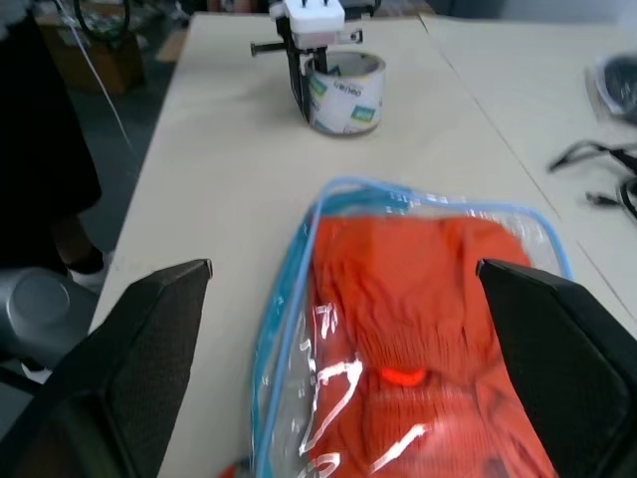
(1) The spot at pixel (x=411, y=411) is how far from the cloth near (x=418, y=338)?
Solution: 4.3 centimeters
(2) Which would the camera see as farther away: the cloth near (x=418, y=338) or the spot at pixel (x=507, y=357)?
Solution: the cloth near (x=418, y=338)
(3) Does the gap between the lens and the spot at pixel (x=410, y=138) exceed 20 centimeters? Answer yes or no.
Solution: yes
(4) Camera-wise, the spot at pixel (x=195, y=116) or the spot at pixel (x=563, y=270), which is closer?
Solution: the spot at pixel (x=563, y=270)
(5) Which is closer to where the photo was taken from, the spot at pixel (x=522, y=388) or the spot at pixel (x=411, y=411)?
Solution: the spot at pixel (x=522, y=388)
(6) What's the as-the-crow-flies distance from the spot at pixel (x=613, y=162) to the spot at pixel (x=507, y=357)?
Solution: 46.9 centimeters
